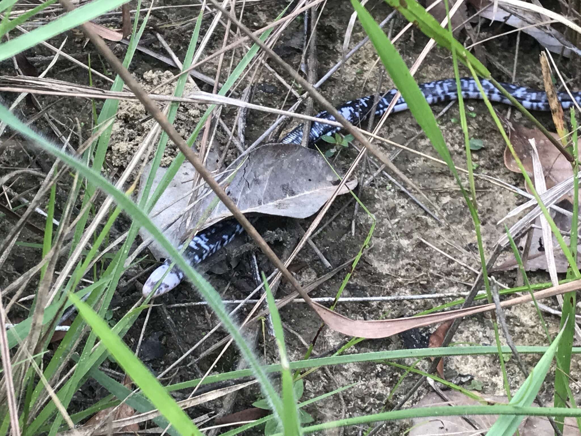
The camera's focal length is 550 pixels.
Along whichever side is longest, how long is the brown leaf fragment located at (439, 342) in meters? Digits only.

0.041

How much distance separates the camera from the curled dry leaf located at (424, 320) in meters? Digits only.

0.313

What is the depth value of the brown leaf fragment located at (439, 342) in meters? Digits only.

0.414

